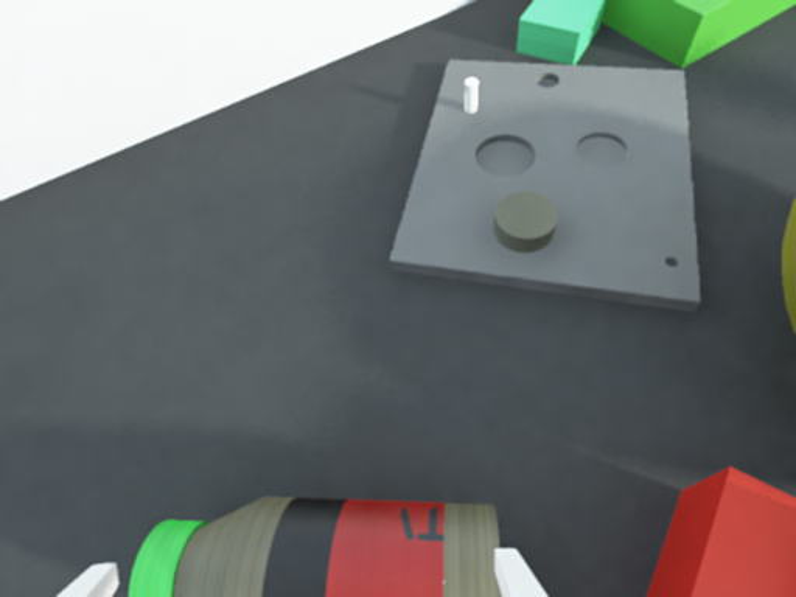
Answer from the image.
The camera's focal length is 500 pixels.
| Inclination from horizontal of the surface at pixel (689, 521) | 90° |
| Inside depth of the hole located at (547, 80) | 0.4 centimeters |
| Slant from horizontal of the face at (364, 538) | 26° |
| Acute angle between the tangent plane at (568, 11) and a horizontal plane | 0° |
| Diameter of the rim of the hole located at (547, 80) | 1.3 centimeters |
